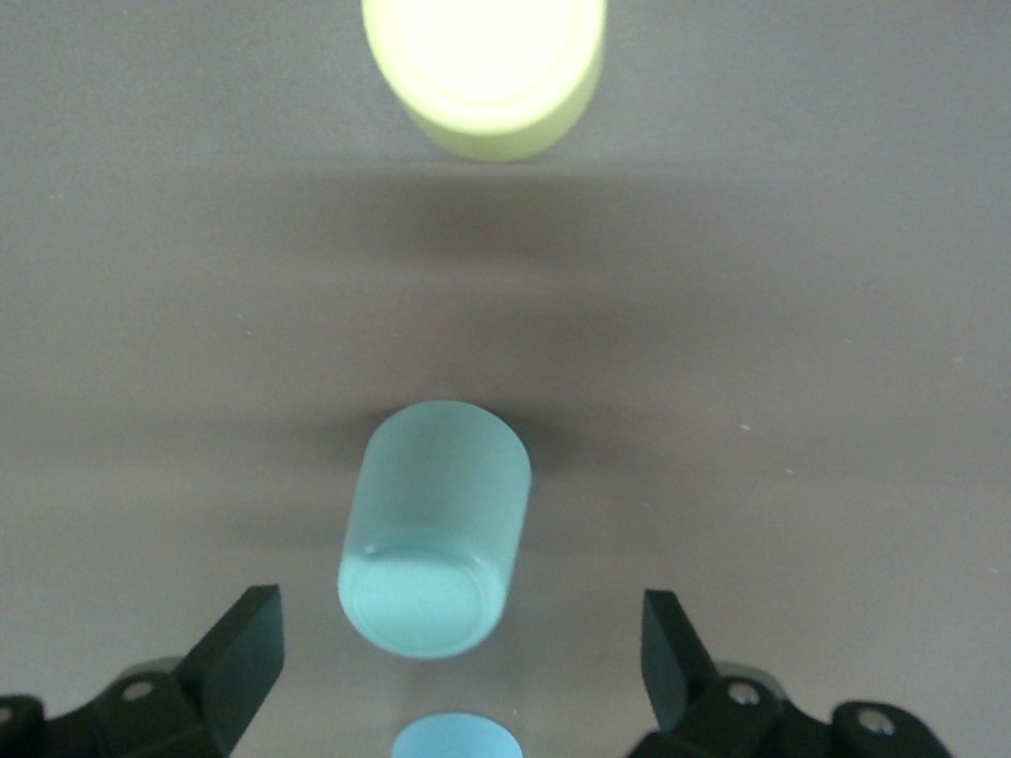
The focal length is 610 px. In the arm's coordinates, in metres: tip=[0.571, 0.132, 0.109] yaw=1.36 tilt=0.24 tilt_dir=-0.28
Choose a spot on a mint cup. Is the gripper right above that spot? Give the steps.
Mint cup: pixel (444, 477)
Going straight down, the gripper lands at: (477, 512)
Offset right in the image: about -0.012 m
Offset up in the image: about 0.006 m
Image right, in the arm's axes = (cos(yaw), sin(yaw)) = (cos(1.36), sin(1.36)) = (0.209, 0.978)
Image up, in the arm's axes = (-sin(yaw), cos(yaw)) = (-0.978, 0.209)
Move = offset right * image right + offset up * image up = -0.012 * (0.209, 0.978) + 0.006 * (-0.978, 0.209) = (-0.008, -0.010) m
New position = tip + move = (0.571, 0.132) + (-0.008, -0.010) = (0.563, 0.122) m
Distance to move = sqrt((-0.008)^2 + (-0.010)^2) = 0.013 m
Lined up (within 0.02 m)? 0.013 < 0.02, so yes
